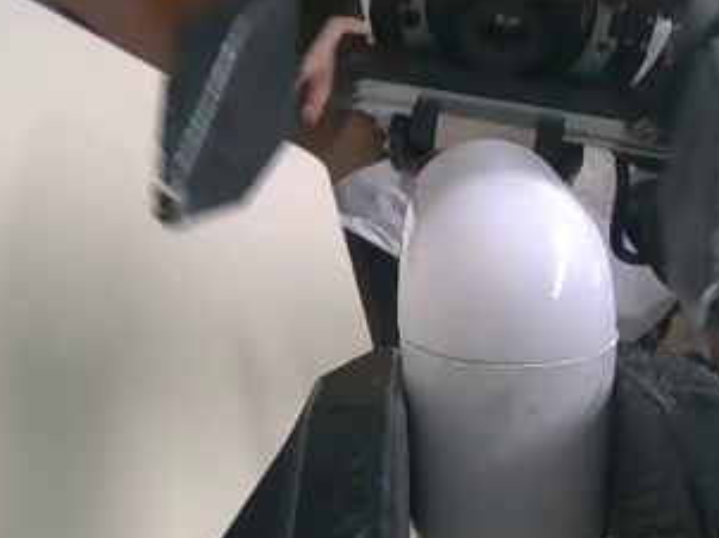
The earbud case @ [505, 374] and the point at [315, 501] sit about 22 mm from each other.
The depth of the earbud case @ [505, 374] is 82 mm.
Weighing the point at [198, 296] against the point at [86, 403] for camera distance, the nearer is the point at [86, 403].
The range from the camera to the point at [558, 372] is 82 mm.
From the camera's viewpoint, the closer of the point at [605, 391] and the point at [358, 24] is the point at [605, 391].
